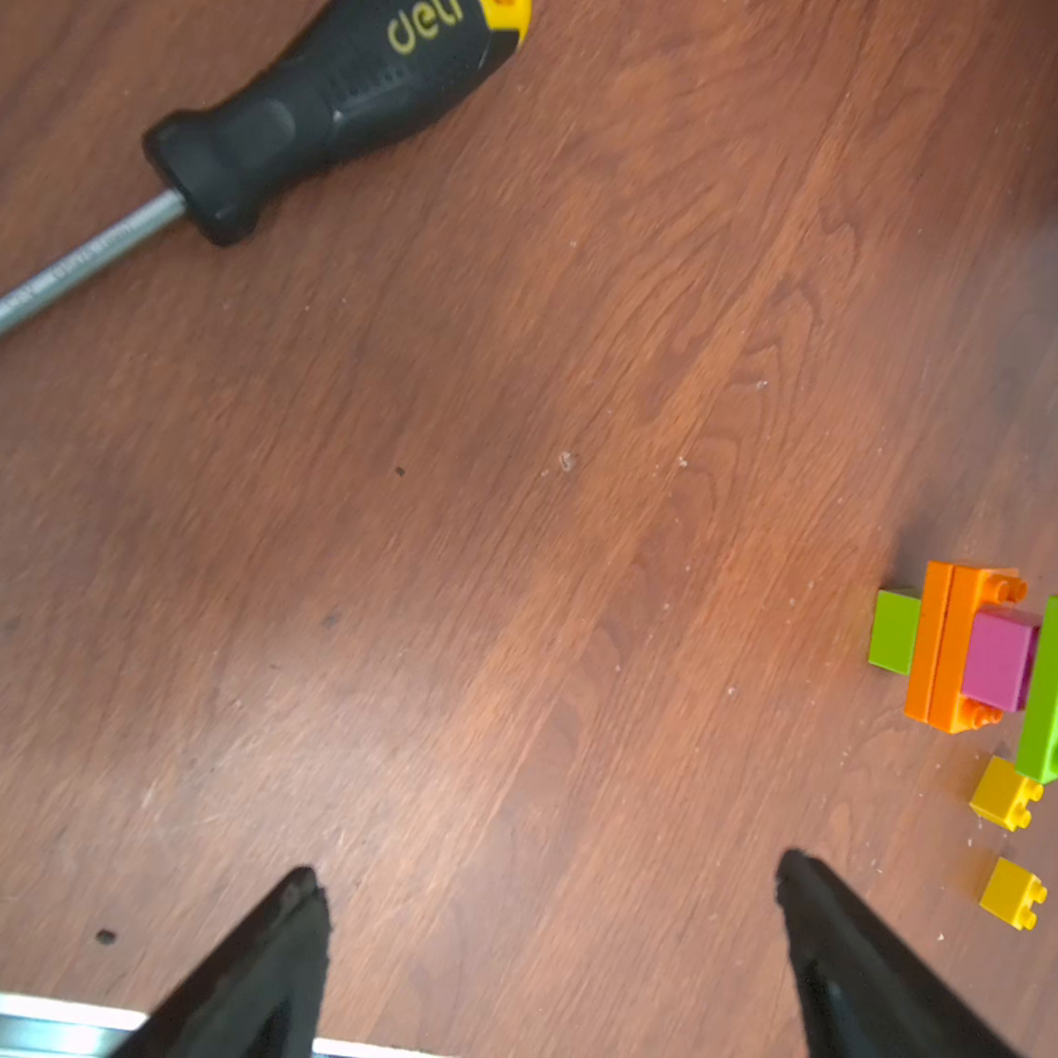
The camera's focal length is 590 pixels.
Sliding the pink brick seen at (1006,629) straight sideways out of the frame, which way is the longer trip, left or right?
left

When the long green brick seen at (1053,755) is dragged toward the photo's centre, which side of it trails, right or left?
right

